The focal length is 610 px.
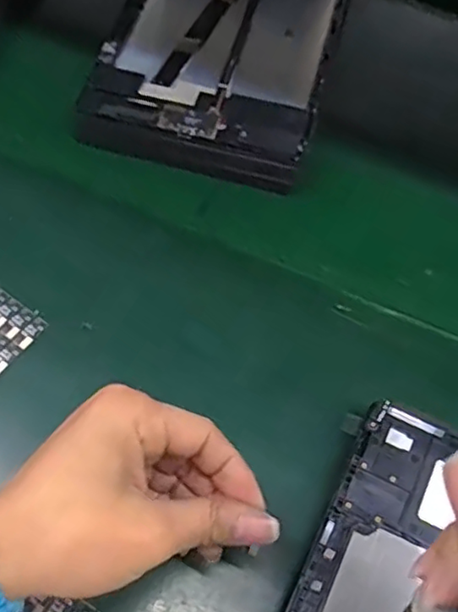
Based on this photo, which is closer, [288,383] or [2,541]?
[2,541]

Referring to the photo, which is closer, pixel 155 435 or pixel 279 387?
pixel 155 435

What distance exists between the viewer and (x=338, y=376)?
0.352 m

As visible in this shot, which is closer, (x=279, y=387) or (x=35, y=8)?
(x=279, y=387)

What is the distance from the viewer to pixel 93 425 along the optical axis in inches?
8.76

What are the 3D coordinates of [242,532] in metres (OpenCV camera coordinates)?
(0.005, 0.091, 0.238)

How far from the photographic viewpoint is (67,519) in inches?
7.91

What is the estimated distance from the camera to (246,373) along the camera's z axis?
352 mm

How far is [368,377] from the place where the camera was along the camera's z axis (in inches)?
13.83

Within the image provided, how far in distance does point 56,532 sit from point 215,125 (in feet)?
0.924

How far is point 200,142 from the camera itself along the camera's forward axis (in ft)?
1.307

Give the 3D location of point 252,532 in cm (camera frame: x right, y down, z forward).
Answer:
(1.0, 9.2, 23.8)

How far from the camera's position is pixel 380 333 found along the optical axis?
1.184 ft

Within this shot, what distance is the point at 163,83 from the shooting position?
42.1 cm

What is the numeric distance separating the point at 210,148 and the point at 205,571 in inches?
9.92

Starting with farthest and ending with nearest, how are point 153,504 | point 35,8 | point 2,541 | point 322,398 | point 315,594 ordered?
point 35,8
point 322,398
point 315,594
point 153,504
point 2,541

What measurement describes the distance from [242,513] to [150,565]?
0.140 feet

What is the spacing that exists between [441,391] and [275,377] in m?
0.089

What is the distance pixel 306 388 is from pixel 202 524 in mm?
137

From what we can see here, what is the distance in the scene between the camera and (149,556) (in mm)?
216

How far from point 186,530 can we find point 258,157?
248 millimetres

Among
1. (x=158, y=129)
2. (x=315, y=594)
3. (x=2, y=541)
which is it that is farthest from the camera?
(x=158, y=129)

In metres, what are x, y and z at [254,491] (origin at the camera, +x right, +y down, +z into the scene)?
(0.011, 0.077, 0.248)
